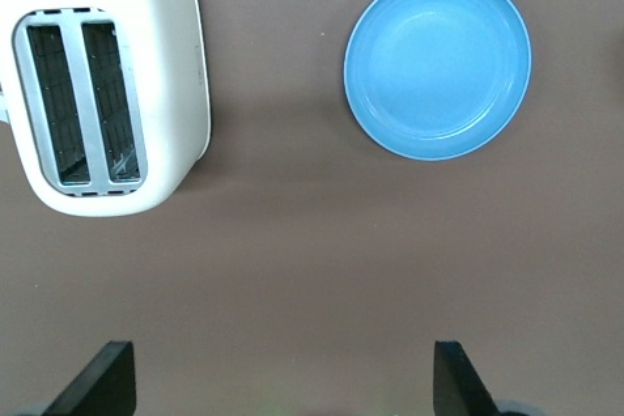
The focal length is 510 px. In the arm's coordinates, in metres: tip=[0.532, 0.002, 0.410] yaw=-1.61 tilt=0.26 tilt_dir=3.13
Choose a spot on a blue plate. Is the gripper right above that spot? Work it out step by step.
Blue plate: at (437, 68)
Spot straight below the gripper: (304, 87)
Gap right in the image ≈ 0.145 m
Gap up in the image ≈ 0.018 m
Image right, in the arm's axes = (cos(yaw), sin(yaw)) = (cos(-1.61), sin(-1.61)) = (-0.039, -0.999)
Image up, in the arm's axes = (-sin(yaw), cos(yaw)) = (0.999, -0.039)
Move = gap right · image right + gap up · image up = 0.145 · (-0.039, -0.999) + 0.018 · (0.999, -0.039) = (0.012, -0.146) m
Goal = tip + move = (0.532, 0.002) + (0.012, -0.146) = (0.544, -0.144) m
Length of the move = √(0.012² + (-0.146)²) = 0.146 m
Lined up (within 0.02 m)? 0.146 ≥ 0.02, so no
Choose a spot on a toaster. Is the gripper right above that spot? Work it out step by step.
Toaster: at (94, 16)
Spot straight below the gripper: (304, 87)
Gap right in the image ≈ -0.152 m
Gap up in the image ≈ 0.091 m
Image right, in the arm's axes = (cos(yaw), sin(yaw)) = (cos(-1.61), sin(-1.61)) = (-0.039, -0.999)
Image up, in the arm's axes = (-sin(yaw), cos(yaw)) = (0.999, -0.039)
Move = gap right · image right + gap up · image up = -0.152 · (-0.039, -0.999) + 0.091 · (0.999, -0.039) = (0.097, 0.148) m
Goal = tip + move = (0.532, 0.002) + (0.097, 0.148) = (0.629, 0.150) m
Length of the move = √(0.097² + 0.148²) = 0.177 m
Lined up (within 0.02 m)? 0.177 ≥ 0.02, so no
